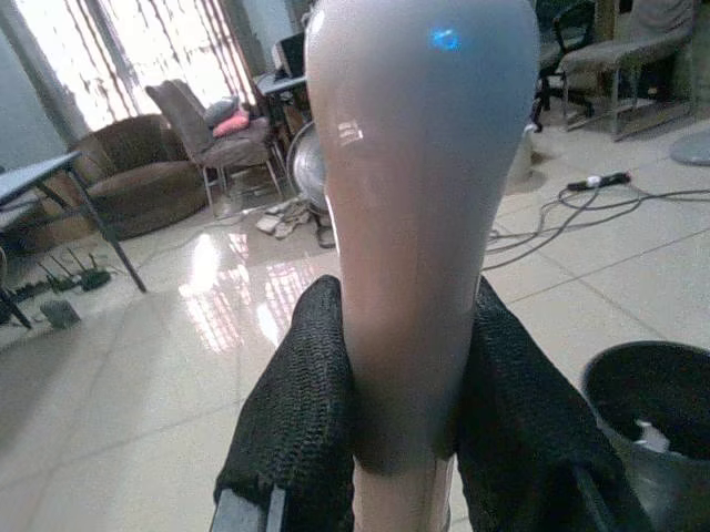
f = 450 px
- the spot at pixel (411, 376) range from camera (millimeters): 65
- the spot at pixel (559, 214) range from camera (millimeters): 1617
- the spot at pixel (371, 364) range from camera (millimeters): 66
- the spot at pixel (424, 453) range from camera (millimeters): 76
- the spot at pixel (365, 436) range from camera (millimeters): 73
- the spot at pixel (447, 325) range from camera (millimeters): 62
